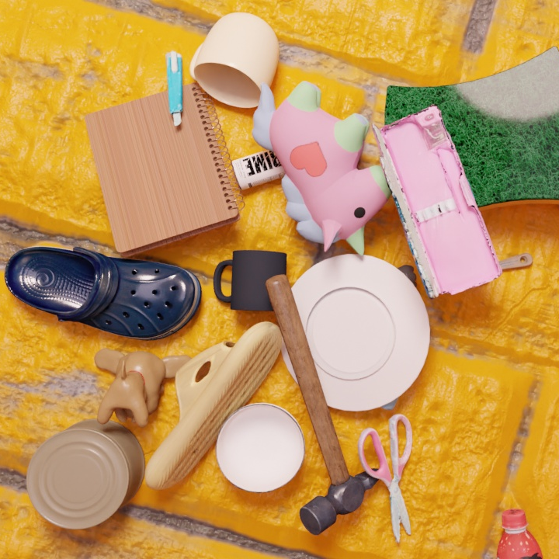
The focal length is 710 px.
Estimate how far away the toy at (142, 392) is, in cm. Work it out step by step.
Edges: (94, 359), (190, 359)
Real span ~ 12.3 cm
Span in pixels = 190 - 94 = 96 px
Distance = focal length * real span / span in pixels = 710 * 12.3 / 96 = 91.0 cm
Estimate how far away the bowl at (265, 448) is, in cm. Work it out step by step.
Edges: (260, 402), (260, 492)
Real span ~ 11.8 cm
Span in pixels = 492 - 402 = 90 px
Distance = focal length * real span / span in pixels = 710 * 11.8 / 90 = 93.1 cm
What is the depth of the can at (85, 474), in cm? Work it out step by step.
Edges: (26, 474), (144, 474)
Real span ~ 15.0 cm
Span in pixels = 144 - 26 = 118 px
Distance = focal length * real span / span in pixels = 710 * 15.0 / 118 = 90.3 cm
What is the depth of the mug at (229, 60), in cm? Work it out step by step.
Edges: (263, 19), (213, 98)
Real span ~ 12.3 cm
Span in pixels = sqrt((263 - 213)**2 + (98 - 19)**2) = 93 px
Distance = focal length * real span / span in pixels = 710 * 12.3 / 93 = 93.9 cm
